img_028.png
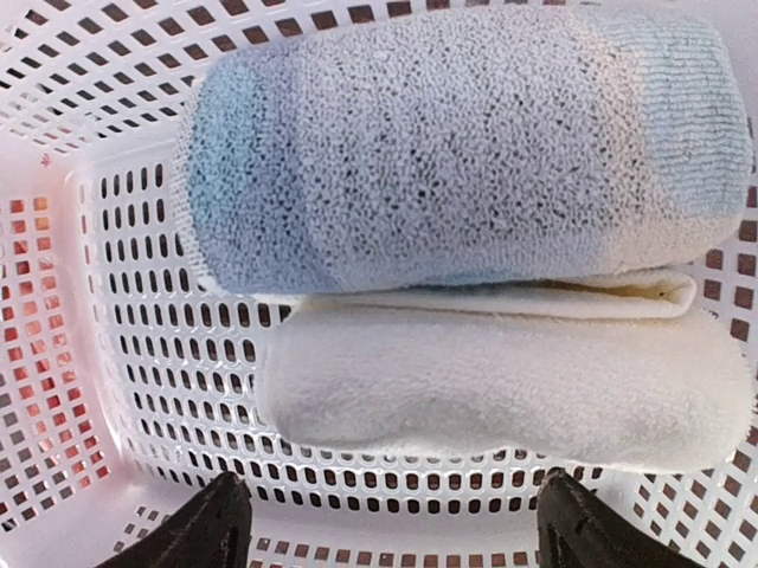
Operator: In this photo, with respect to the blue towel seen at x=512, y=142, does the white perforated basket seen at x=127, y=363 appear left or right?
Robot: left
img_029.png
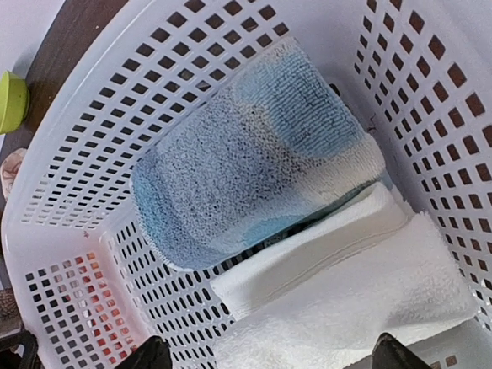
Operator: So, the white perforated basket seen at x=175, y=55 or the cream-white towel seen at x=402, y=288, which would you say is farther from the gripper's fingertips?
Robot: the white perforated basket
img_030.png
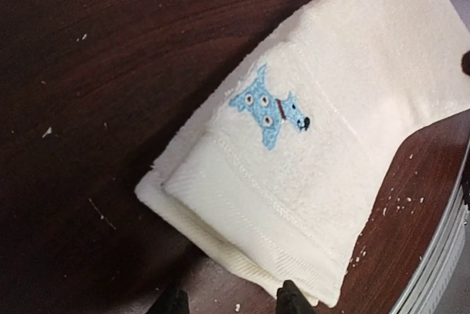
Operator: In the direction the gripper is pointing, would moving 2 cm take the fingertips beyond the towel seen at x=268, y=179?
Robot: no
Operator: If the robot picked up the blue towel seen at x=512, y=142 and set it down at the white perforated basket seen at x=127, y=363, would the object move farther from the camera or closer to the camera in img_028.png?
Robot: farther
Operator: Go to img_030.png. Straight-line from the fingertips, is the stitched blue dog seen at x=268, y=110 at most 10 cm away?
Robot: yes
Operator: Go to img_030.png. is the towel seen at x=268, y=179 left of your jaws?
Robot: no
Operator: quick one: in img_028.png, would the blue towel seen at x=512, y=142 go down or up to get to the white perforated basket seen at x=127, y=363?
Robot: down
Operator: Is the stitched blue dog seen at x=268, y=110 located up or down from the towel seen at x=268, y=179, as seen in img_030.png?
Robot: up
